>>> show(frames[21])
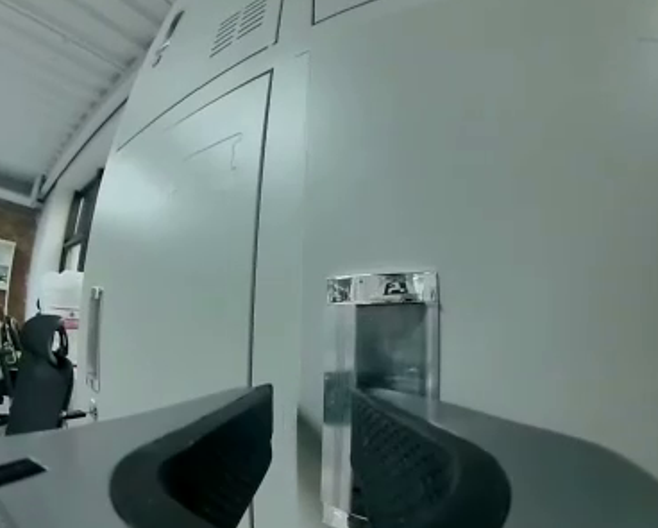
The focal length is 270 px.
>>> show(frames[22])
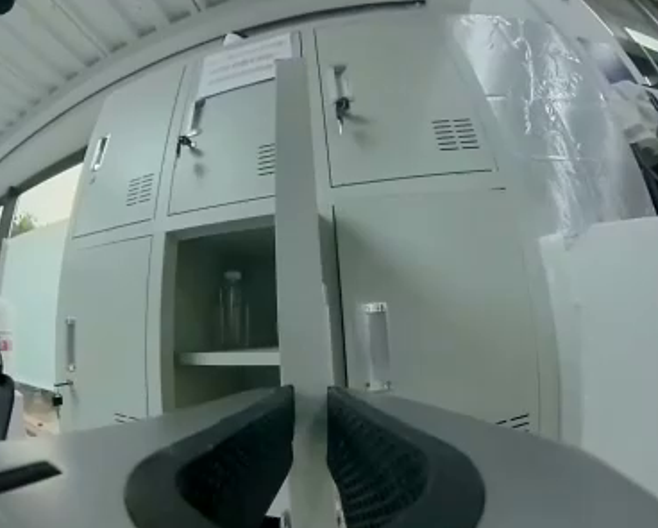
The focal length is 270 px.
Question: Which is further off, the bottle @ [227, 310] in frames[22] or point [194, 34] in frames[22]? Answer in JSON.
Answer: {"value": "point [194, 34] in frames[22]"}

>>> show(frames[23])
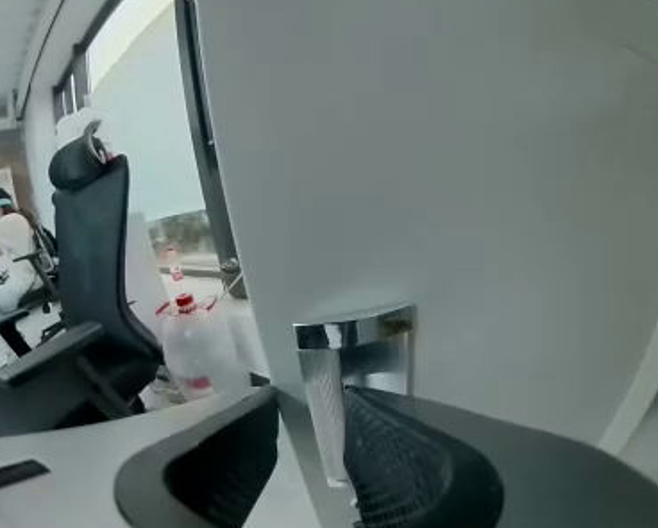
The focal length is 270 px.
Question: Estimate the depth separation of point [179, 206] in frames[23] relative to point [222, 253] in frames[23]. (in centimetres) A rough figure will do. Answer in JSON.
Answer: {"value_cm": 25}

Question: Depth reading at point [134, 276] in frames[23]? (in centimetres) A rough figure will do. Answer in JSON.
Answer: {"value_cm": 91}

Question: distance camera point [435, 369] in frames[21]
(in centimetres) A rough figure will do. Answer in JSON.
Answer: {"value_cm": 9}

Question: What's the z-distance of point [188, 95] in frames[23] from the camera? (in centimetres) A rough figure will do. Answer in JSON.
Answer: {"value_cm": 107}

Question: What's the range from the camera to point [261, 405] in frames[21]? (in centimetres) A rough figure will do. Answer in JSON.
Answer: {"value_cm": 9}

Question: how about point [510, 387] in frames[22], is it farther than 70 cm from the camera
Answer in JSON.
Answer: {"value": false}

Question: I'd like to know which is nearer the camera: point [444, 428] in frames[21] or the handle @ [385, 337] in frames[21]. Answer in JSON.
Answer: {"value": "point [444, 428] in frames[21]"}

